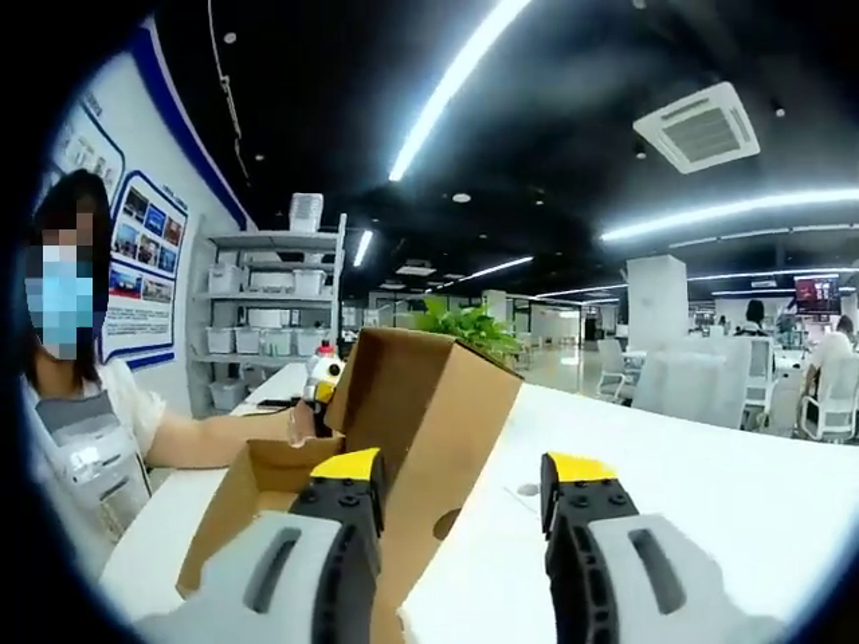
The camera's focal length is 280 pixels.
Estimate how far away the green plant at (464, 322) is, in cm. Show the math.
Physical size: about 28.0 cm
Edge pixels: (426, 308), (520, 344)
Size in pixels = sqrt((520 - 426)^2 + (344 - 308)^2) = 101 px
Distance = focal length * physical size / size in pixels = 280 * 28.0 / 101 = 77.6 cm
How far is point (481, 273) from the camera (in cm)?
558.6
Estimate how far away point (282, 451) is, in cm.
30.0
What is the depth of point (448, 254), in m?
5.321
